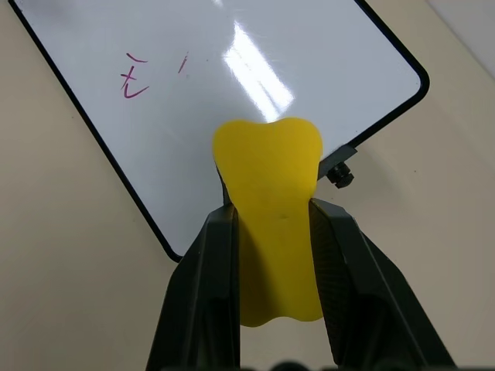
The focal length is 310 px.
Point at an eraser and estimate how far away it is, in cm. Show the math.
Pixel: (271, 209)
Edge pixels: (266, 122), (277, 317)
Apparent size = √((277 − 266)² + (317 − 122)²) = 195 px
Real size ≈ 6.3 cm
Distance from the camera = focal length × real size / apparent size = 310 × 6.3 / 195 = 10.0 cm
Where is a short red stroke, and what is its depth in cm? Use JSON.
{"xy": [183, 63], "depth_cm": 21.3}
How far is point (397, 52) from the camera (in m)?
0.19
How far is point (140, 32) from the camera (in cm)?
21.9
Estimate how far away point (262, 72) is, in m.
0.20
